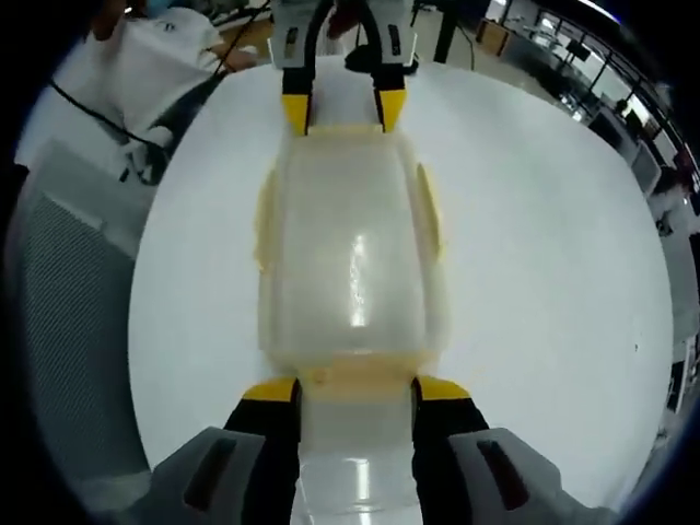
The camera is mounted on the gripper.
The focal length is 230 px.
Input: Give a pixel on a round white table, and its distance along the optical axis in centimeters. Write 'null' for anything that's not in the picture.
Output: (547, 273), 14.3 cm
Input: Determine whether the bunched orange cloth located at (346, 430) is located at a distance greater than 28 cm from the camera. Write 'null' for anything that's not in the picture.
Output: null
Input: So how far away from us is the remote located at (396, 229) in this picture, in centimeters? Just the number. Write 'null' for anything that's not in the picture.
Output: null
